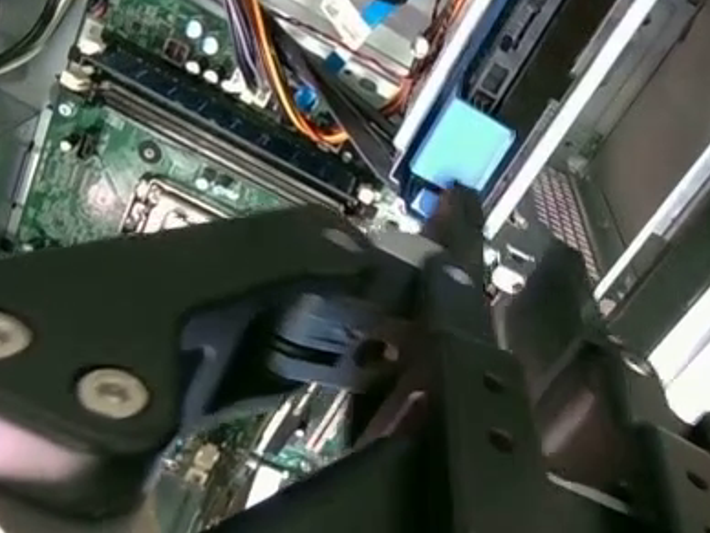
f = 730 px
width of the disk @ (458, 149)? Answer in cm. 2.2
